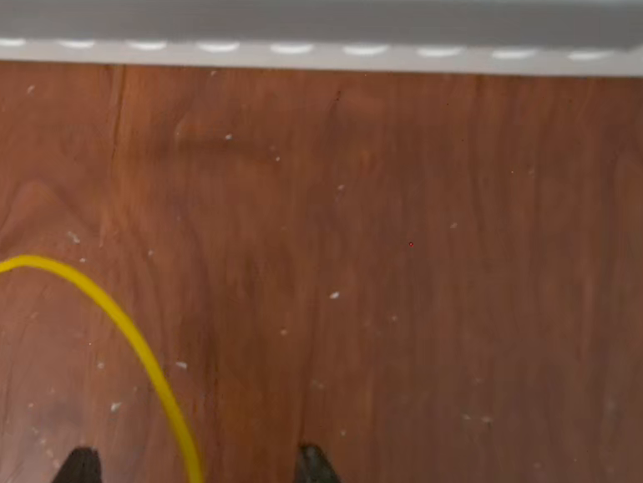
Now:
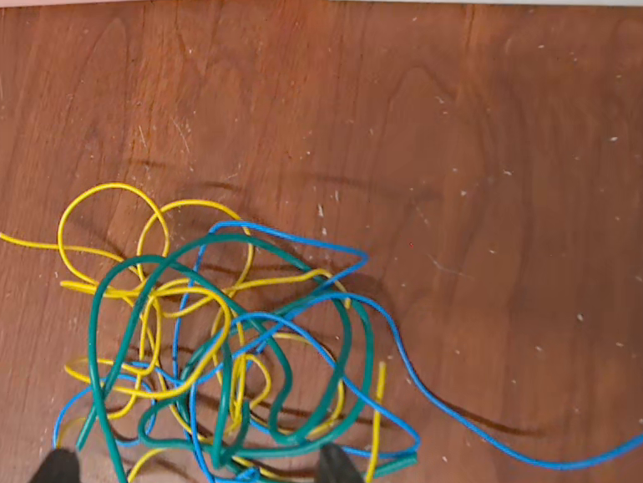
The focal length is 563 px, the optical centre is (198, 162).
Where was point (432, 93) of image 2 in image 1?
[61, 226]
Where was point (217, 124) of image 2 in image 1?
out of view
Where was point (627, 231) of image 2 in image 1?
[356, 452]
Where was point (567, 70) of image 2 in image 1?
[268, 179]
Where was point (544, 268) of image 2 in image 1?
out of view
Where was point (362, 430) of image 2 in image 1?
out of view
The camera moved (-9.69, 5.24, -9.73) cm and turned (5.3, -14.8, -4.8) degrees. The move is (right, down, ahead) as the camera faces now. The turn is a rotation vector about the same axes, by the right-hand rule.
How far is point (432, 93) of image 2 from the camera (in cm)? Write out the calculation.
Same point in image 1: (61, 226)
Lens distortion: small
Corrected for the turn = (61, 226) rotated by (-5.3, 14.8, 4.8) degrees = (201, 271)
Parallax in x = 201 − 432 = -231 px
Pixels from centre = 201 − 198 = 3 px
Depth = (focal length × move right − pixels from centre × move ahead) ÷ parallax = (563 × (-9.69) − 3 × (-9.73)) ÷ (-231) = (-5455.47 − (-29.19)) ÷ (-231) = -5426.28 ÷ (-231) = 23.5 cm
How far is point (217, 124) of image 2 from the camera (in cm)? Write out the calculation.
Same point in image 1: out of view, so can't triangulate
Depth ≈ 25.8 cm
